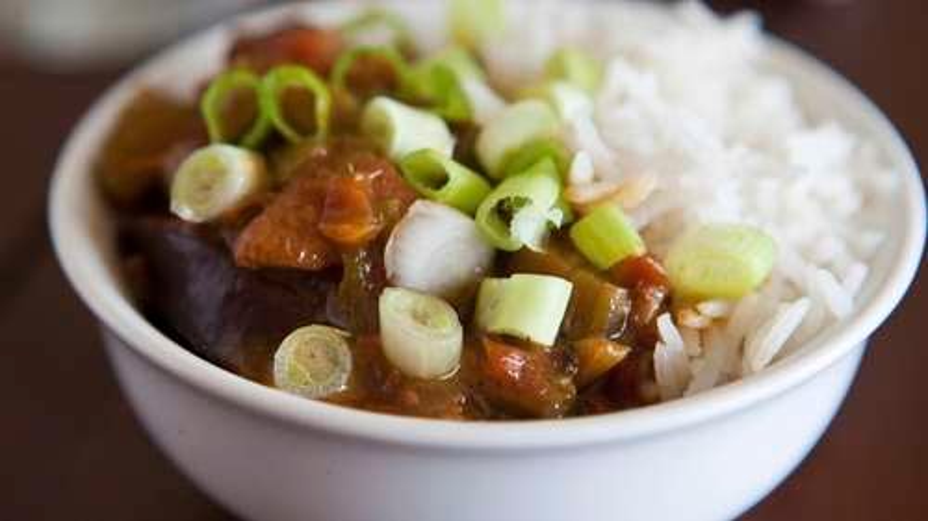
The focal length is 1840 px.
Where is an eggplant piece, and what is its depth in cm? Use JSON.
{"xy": [221, 293], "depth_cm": 29.0}
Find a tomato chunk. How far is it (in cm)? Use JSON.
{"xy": [288, 49], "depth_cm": 33.1}
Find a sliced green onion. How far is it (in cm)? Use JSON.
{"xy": [721, 262], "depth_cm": 28.0}
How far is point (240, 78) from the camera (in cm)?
31.5
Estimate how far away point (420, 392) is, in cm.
26.7
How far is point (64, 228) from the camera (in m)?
0.305
